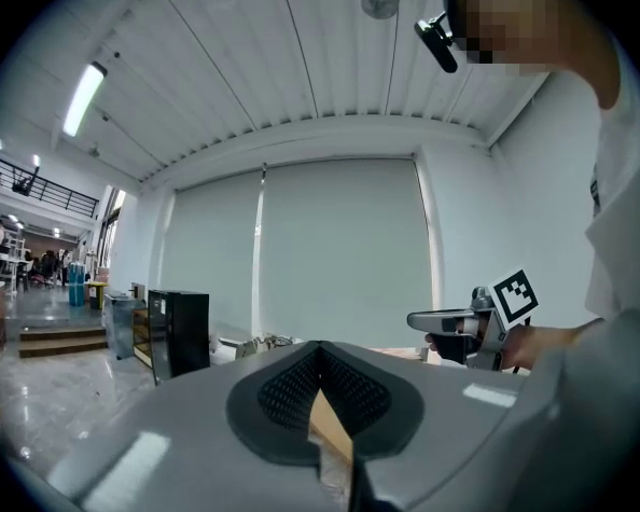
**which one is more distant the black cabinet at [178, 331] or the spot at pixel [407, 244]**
spot at pixel [407, 244]

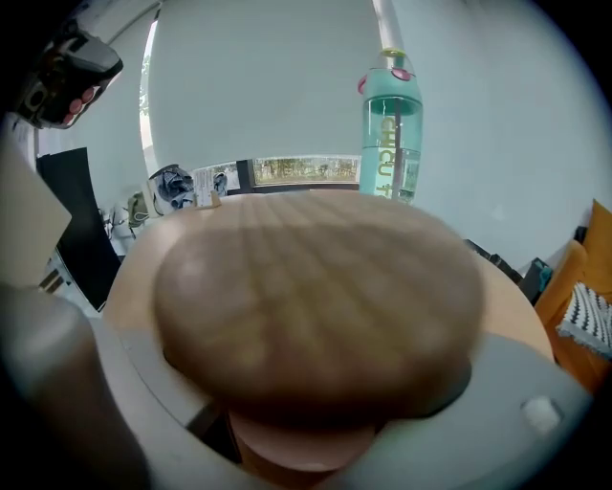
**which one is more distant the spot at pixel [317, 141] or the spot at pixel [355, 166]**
spot at pixel [355, 166]

